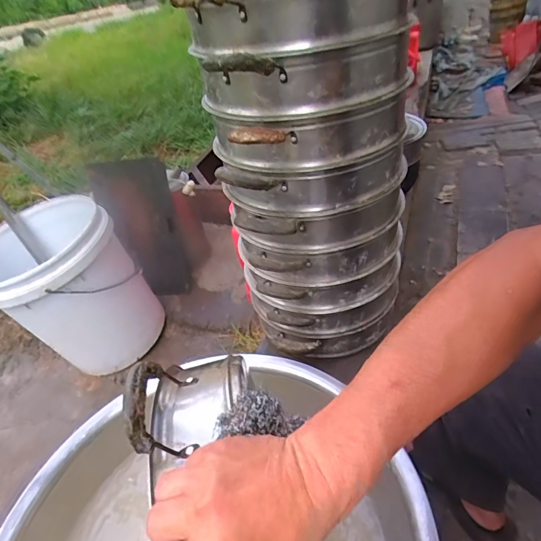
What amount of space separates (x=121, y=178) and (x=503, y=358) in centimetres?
100.7

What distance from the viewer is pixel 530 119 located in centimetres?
234.0

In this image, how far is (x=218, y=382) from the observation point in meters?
0.390

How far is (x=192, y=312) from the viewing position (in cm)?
113.8

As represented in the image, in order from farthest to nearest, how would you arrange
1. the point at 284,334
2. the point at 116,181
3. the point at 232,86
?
the point at 116,181, the point at 284,334, the point at 232,86

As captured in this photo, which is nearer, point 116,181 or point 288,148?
point 288,148

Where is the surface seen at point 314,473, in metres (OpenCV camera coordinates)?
(0.028, 0.128, 0.246)

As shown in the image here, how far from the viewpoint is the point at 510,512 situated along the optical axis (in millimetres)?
753

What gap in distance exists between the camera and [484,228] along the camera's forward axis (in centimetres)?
146.1

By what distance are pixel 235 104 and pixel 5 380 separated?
103.7 centimetres

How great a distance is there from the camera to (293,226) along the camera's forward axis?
527 millimetres

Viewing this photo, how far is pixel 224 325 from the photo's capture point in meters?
1.111

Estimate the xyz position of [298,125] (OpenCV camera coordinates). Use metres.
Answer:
(0.035, -0.180, 0.484)

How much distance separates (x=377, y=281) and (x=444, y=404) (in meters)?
0.443

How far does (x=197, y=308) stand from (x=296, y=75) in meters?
0.815

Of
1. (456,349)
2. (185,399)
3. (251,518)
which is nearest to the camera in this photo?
(251,518)

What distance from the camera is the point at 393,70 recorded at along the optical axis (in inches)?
18.74

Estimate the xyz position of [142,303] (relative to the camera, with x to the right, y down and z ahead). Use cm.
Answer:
(-33.0, 8.7, 103.5)

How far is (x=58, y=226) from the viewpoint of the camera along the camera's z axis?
1027 millimetres

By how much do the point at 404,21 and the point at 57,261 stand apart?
0.756 metres

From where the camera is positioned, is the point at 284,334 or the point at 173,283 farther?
the point at 173,283

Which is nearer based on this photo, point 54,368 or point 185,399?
point 185,399

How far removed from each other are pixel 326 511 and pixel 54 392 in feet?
3.221
